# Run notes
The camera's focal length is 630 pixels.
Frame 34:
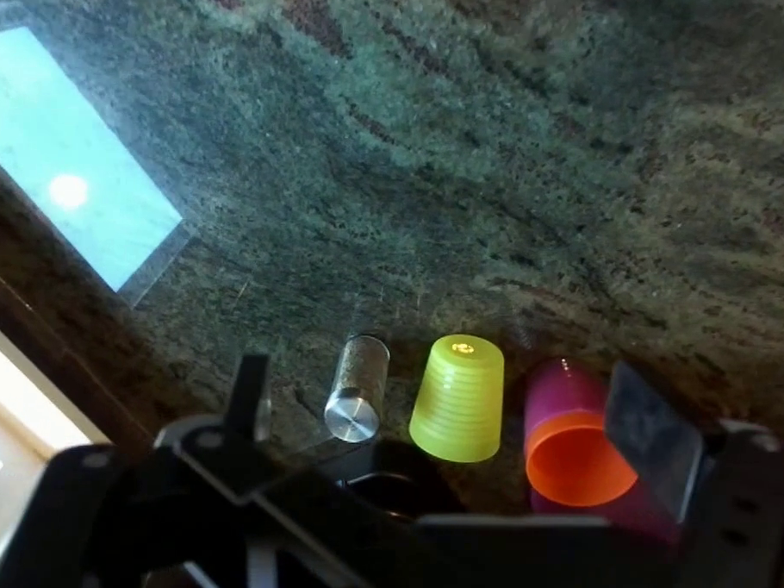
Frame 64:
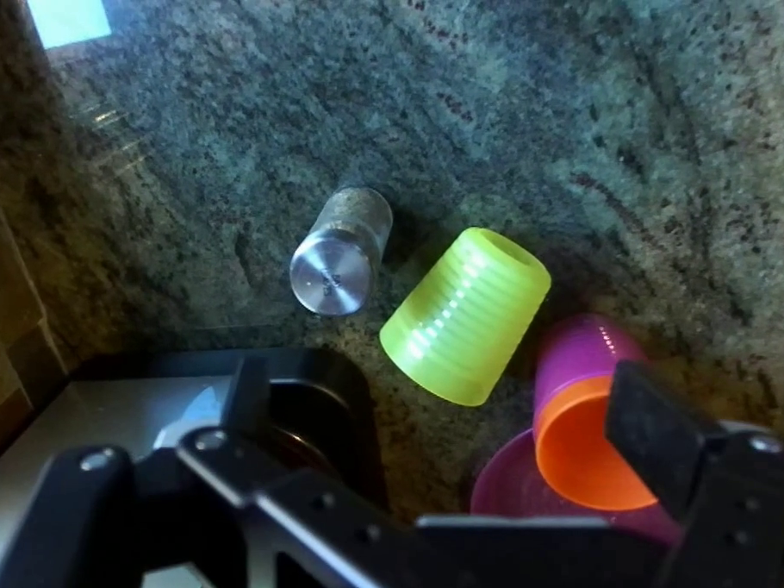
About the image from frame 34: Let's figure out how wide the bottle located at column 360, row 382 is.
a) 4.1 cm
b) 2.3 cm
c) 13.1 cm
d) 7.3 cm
a)
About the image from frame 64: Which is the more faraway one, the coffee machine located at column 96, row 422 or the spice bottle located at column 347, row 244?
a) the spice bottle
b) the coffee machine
b)
